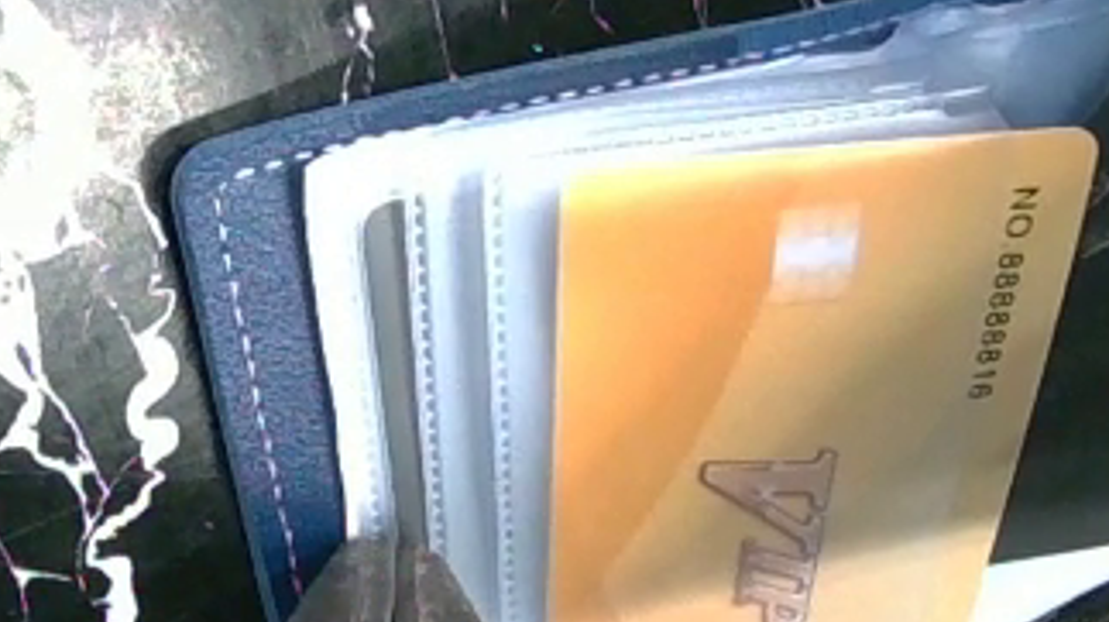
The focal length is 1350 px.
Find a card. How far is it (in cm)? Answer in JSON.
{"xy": [801, 335], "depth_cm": 13.9}
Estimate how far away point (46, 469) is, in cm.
12.7
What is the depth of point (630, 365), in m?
0.14
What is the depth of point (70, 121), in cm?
11.8
